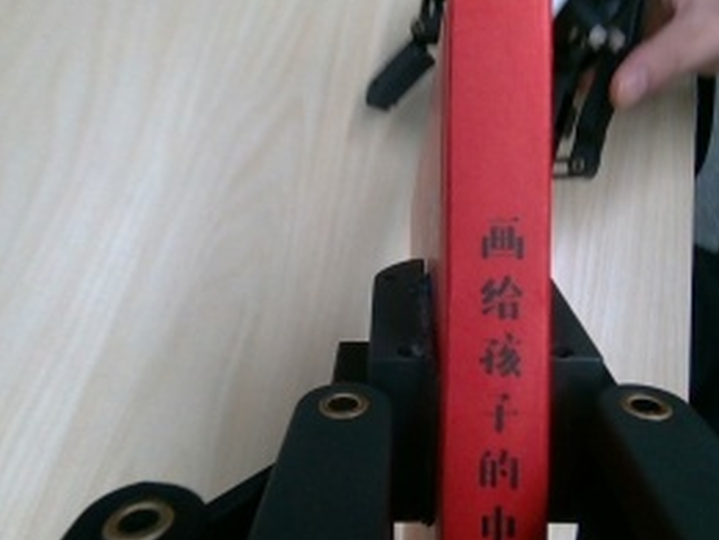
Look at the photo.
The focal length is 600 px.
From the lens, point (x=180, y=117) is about 13.5 inches away.
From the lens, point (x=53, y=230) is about 12.4 inches away.
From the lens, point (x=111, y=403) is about 11.2 inches away.
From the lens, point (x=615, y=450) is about 2.5 inches away.
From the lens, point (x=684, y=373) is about 11.6 inches away.
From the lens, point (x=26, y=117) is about 13.3 inches away.
